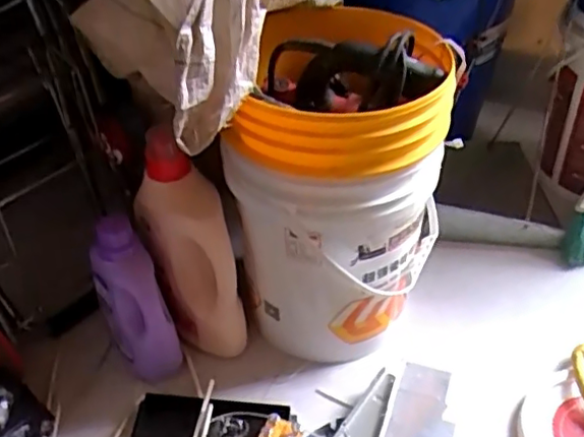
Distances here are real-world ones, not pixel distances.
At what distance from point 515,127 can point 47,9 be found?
941 millimetres

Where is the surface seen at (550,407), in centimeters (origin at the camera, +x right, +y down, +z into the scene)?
(37.6, 27.4, 93.3)

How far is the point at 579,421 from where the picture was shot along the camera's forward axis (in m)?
0.908

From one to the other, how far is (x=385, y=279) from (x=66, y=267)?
0.522m

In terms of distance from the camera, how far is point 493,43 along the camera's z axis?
1.276 m

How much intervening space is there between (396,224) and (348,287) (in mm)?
115

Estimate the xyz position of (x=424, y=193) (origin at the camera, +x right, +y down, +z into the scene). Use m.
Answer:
(0.173, -0.032, 0.834)

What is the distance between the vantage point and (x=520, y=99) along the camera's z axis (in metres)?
1.299

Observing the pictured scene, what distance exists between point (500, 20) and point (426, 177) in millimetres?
507

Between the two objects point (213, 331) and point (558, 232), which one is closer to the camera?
point (213, 331)

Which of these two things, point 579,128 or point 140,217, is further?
point 579,128

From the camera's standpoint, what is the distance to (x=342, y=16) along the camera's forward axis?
945 millimetres

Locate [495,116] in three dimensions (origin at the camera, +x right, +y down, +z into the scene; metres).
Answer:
(0.442, -0.222, 1.390)

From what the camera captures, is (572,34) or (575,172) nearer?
(572,34)

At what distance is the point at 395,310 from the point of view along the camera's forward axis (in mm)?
1014

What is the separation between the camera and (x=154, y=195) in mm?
887

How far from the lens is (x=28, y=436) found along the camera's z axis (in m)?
0.803

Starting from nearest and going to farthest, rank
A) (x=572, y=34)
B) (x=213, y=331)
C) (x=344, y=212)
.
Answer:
(x=344, y=212)
(x=213, y=331)
(x=572, y=34)

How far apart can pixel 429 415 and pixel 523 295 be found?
1.065 feet

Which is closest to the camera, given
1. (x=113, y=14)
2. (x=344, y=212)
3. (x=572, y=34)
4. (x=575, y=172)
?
(x=113, y=14)

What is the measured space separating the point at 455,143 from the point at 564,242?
396 mm

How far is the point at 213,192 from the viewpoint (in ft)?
2.945

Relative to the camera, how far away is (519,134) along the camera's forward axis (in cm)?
136.5
